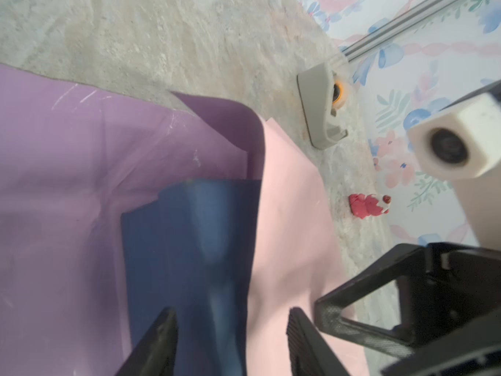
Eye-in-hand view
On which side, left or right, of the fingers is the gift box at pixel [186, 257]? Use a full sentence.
Measured against the claw, the gift box at pixel [186, 257] lies left.
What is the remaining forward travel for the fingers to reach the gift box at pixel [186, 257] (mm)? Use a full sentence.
The axial distance from the jaws to the gift box at pixel [186, 257] is 14 millimetres.
